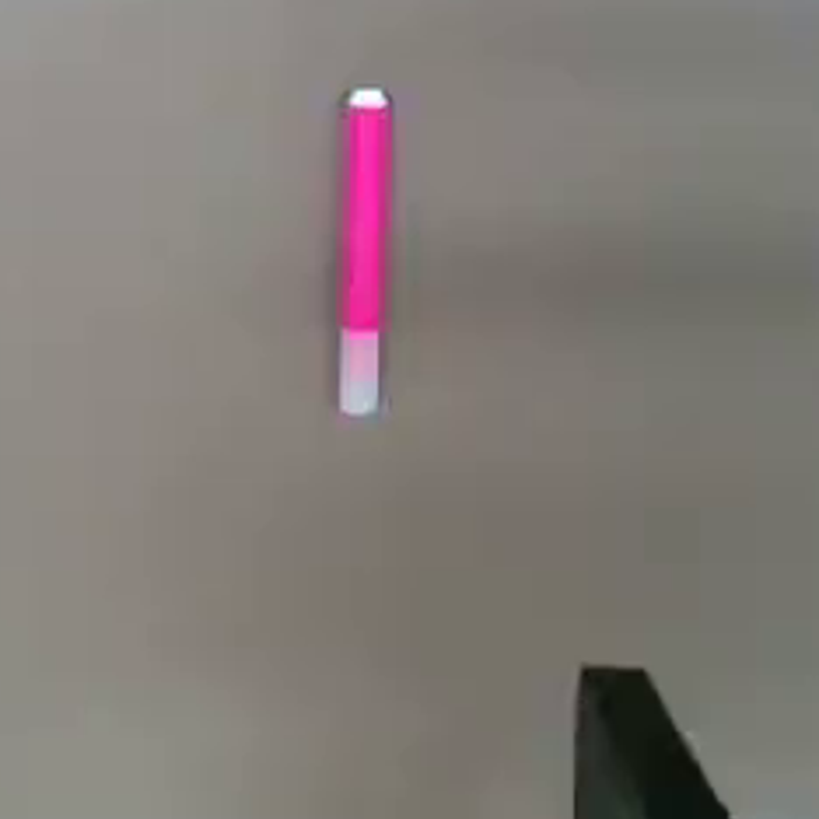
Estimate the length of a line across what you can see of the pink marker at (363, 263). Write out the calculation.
Actual size: about 13.4 cm
Endpoints: (359, 415), (369, 89)
Size in pixels = sqrt((369 - 359)^2 + (415 - 89)^2) = 326 px
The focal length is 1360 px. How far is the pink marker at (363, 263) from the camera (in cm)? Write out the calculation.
Depth = focal length * actual size / size in pixels = 1360 * 13.4 / 326 = 55.9 cm
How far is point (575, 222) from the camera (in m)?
0.550
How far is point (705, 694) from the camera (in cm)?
60.1
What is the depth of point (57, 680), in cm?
59.9
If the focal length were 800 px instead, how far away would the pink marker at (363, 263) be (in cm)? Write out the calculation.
Depth = focal length * actual size / size in pixels = 800 * 13.4 / 326 = 32.9 cm
